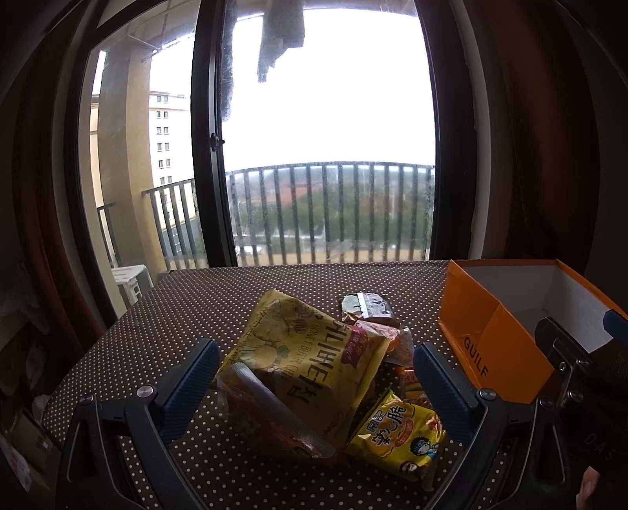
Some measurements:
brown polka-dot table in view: Y
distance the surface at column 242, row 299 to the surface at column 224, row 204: 39.2 cm
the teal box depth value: not visible
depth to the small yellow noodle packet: 17.7 cm
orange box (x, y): column 471, row 334
